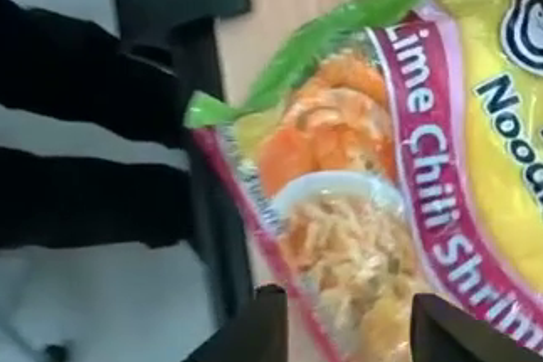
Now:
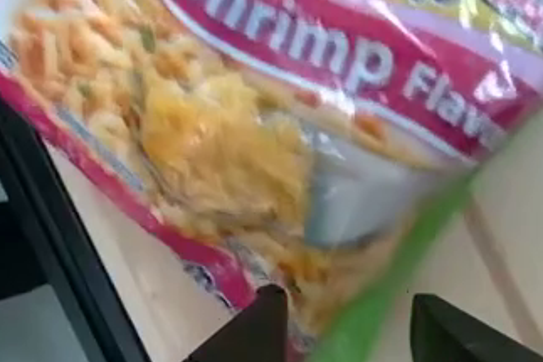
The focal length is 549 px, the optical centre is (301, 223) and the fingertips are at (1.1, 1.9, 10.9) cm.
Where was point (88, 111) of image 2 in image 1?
[324, 286]
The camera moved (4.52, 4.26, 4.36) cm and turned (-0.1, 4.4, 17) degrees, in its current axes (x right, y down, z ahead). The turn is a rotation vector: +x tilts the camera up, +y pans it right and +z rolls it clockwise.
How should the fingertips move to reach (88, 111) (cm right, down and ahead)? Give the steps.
In image 1: (324, 286)
Lens distortion: small
Without the rotation = (324, 286) rotated by (0.1, -4.4, -17) degrees = (300, 282)
Parallax in x = 300 - 88 = 212 px
Pixels from centre = 300 - 301 = -1 px
Depth = (focal length * move right - pixels from centre * move ahead) / parallax = (549 * 4.52 - (-1) * 4.36) / 212 = (2481.48 - (-4.36)) / 212 = 2485.84 / 212 = 11.7 cm
Right of the camera = (x - centre x) * depth / focal length = (88 - 301) * 11.7 / 549 = -4.5 cm
Down from the camera = (y - centre y) * depth / focal length = (111 - 223) * 11.7 / 549 = -2.4 cm
Offset = (right, down, depth) - fingertips = (-4.5, -2.4, 11.7) - (1.1, 1.9, 10.9) = (-5.6, -4.3, 0.8) cm
Between the fingers? no
